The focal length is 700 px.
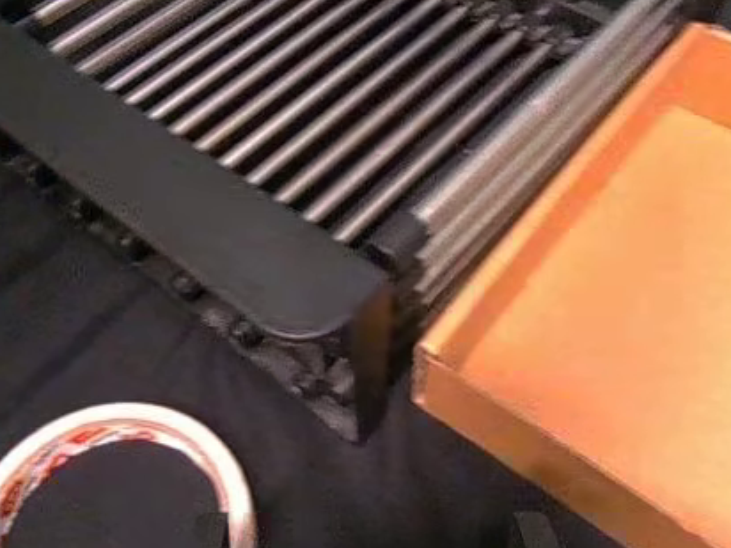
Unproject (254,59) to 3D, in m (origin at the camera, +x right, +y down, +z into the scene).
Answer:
(-0.055, -0.105, 0.350)

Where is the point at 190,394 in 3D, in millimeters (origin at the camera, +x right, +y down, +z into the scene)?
(-64, 44, 250)

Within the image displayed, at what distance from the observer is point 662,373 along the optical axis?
0.249 m

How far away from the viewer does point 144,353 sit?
26.1 centimetres

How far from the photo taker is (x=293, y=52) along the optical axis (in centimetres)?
34.5

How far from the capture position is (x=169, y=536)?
219 millimetres

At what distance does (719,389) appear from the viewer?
245 mm

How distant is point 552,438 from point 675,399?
70 mm

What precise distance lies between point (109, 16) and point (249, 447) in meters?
0.205

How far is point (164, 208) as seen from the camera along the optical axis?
0.185 meters

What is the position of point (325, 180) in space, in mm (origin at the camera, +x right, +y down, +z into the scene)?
(-17, -39, 300)

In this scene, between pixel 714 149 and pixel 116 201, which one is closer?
pixel 116 201

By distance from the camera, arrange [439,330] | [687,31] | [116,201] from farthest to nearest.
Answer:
1. [687,31]
2. [439,330]
3. [116,201]

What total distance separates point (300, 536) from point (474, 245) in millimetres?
110

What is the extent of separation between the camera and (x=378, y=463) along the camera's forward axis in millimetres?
232

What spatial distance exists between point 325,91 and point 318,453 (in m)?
0.170

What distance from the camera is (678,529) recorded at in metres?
0.184

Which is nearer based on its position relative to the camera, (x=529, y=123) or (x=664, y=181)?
(x=529, y=123)

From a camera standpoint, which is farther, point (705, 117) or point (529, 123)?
point (705, 117)

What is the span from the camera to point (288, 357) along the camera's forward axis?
248mm

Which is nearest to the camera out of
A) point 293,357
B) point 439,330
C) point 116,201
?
point 116,201

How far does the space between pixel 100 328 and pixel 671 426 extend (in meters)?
0.212
